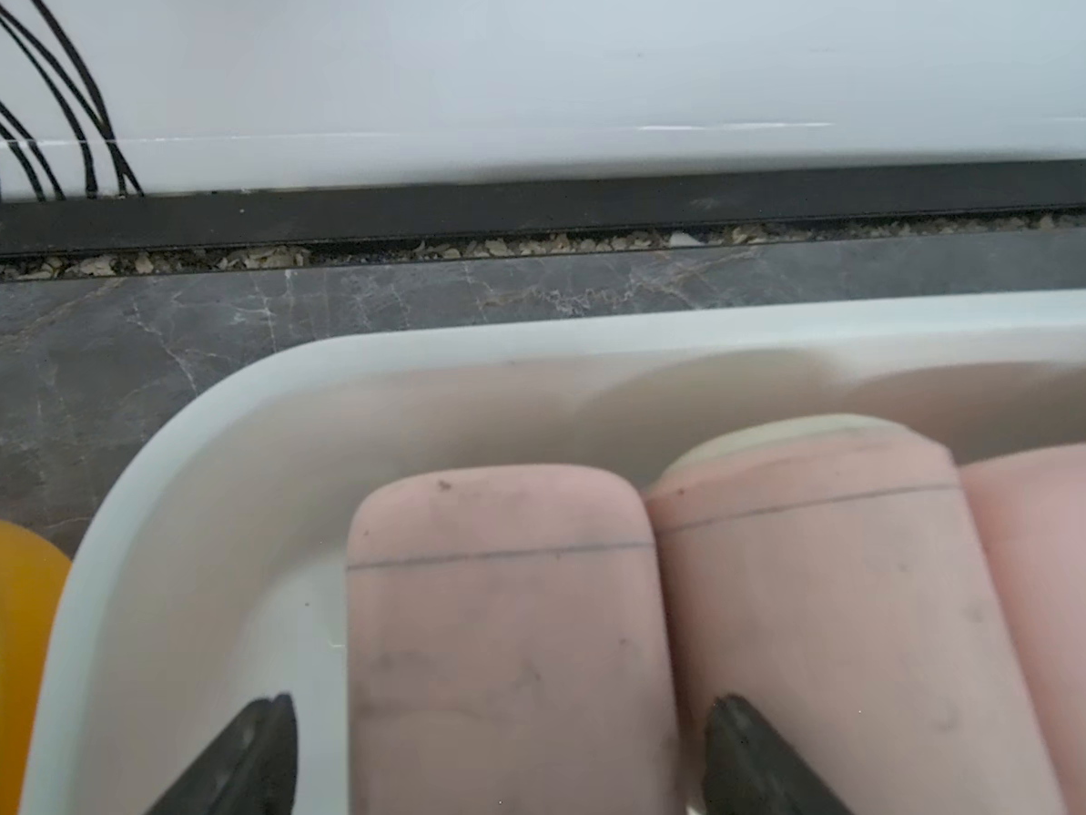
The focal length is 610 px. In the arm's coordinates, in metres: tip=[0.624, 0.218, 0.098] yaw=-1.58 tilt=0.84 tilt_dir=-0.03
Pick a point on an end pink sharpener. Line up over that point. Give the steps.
End pink sharpener: pixel (502, 593)
Where the gripper would land: (501, 728)
Offset right in the picture ~ 0.000 m
Offset up in the picture ~ 0.019 m
Picture right, in the arm's axes = (cos(yaw), sin(yaw)) = (cos(-1.58), sin(-1.58)) = (-0.009, -1.000)
Picture up, in the arm's axes = (-sin(yaw), cos(yaw)) = (1.000, -0.009)
Move = offset right * picture right + offset up * picture up = 0.000 * (-0.009, -1.000) + 0.019 * (1.000, -0.009) = (0.019, 0.000) m
New position = tip + move = (0.624, 0.218) + (0.019, 0.000) = (0.643, 0.218) m
Length of the move = sqrt(0.019**2 + 0.000**2) = 0.019 m
Already lined up (within 0.02 m)? 0.019 < 0.02, so yes
